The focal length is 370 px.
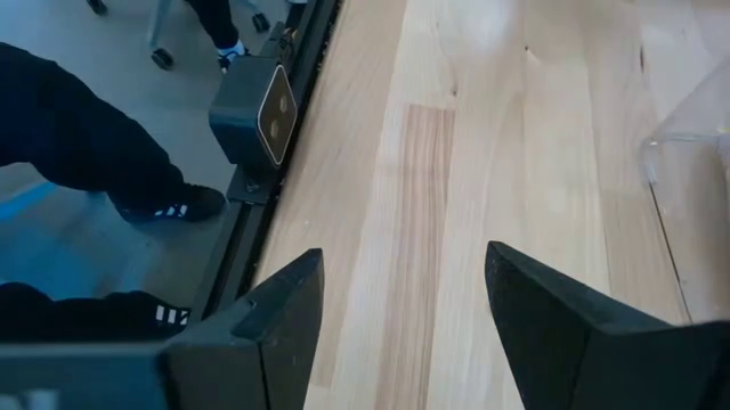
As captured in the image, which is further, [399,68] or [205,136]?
[205,136]

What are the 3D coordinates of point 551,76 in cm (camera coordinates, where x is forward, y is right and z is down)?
(26.6, 13.7, -9.4)

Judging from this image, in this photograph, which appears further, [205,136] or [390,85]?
[205,136]

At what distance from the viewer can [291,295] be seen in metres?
0.07

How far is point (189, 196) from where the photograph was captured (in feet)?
3.28

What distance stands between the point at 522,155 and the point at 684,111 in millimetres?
130

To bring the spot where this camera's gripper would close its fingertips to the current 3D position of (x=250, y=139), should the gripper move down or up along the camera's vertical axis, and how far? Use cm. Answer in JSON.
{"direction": "up", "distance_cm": 5.2}

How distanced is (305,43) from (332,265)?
16.9 cm

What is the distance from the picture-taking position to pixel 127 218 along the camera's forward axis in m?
0.99

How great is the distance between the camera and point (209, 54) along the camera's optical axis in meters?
1.28

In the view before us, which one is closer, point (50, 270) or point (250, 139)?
point (250, 139)

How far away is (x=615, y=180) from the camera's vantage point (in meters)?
0.23

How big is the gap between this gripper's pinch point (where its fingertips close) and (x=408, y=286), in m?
0.09

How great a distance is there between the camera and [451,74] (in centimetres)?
26.4

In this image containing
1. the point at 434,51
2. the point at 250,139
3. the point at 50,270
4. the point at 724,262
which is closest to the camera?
the point at 250,139

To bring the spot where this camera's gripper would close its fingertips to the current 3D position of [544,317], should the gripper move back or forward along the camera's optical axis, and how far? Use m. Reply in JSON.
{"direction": "back", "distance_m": 0.035}

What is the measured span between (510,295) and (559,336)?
1.8 cm

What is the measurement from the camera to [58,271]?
3.173ft

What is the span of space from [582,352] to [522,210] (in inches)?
6.62

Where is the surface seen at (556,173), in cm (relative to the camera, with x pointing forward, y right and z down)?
(23.1, 12.2, -2.0)

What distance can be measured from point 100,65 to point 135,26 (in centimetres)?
19.7

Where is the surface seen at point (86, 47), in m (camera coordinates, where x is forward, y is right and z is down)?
(1.275, -0.968, -0.554)

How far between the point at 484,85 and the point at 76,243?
115.8 centimetres

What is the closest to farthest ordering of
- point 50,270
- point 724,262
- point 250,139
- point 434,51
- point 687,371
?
point 687,371 → point 250,139 → point 724,262 → point 434,51 → point 50,270

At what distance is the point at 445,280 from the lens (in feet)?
0.66

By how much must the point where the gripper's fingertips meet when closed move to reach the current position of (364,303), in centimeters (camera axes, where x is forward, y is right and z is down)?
(8.5, -1.0, 3.3)

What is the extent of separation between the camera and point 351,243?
0.21 metres
